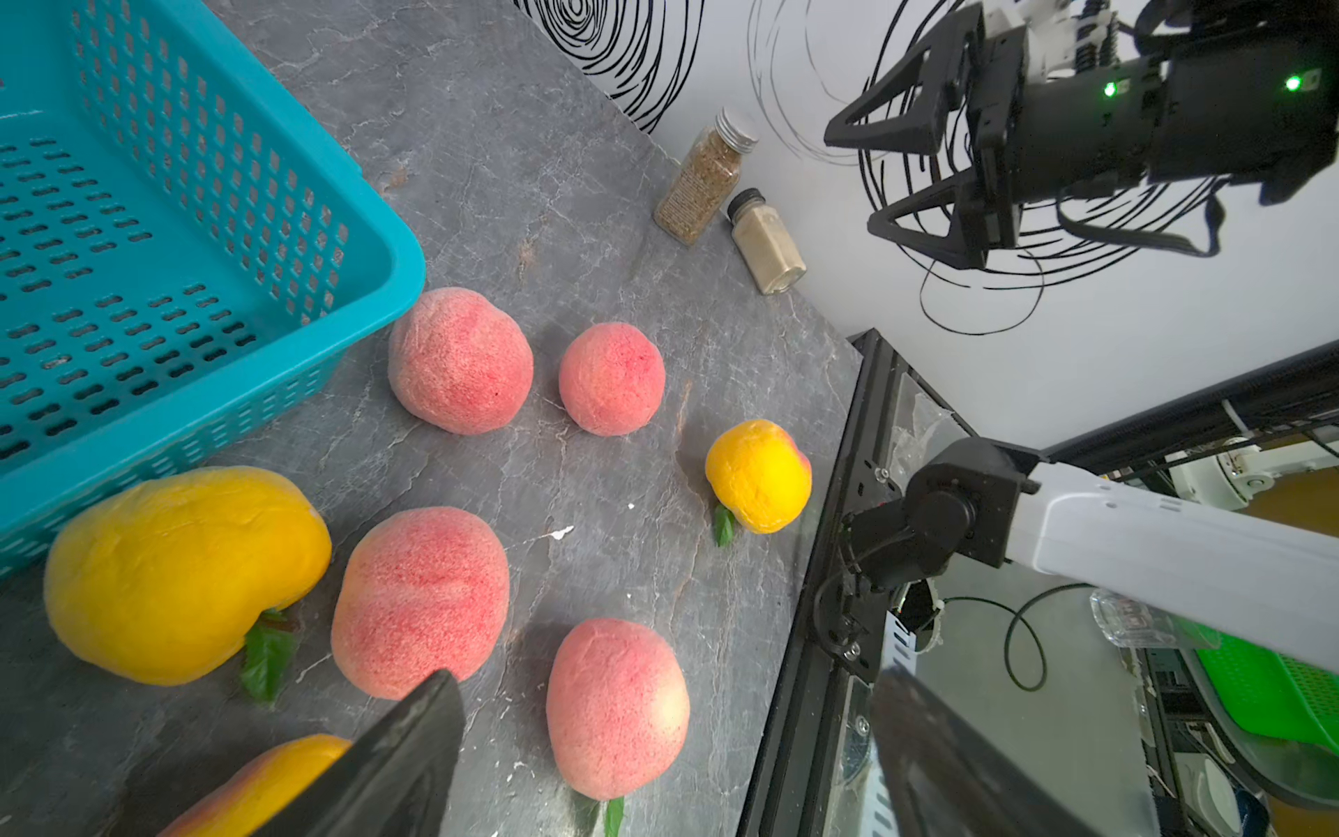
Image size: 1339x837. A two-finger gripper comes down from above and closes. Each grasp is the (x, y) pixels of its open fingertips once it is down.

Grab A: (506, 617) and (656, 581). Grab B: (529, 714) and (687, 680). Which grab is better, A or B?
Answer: B

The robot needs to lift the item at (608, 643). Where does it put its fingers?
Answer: [[607, 822], [617, 606]]

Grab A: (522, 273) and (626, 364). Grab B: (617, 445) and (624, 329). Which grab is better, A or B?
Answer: B

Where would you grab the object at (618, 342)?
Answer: [[560, 334], [663, 426]]

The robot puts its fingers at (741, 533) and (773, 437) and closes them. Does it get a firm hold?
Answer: Yes

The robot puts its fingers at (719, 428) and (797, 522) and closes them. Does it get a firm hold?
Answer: Yes

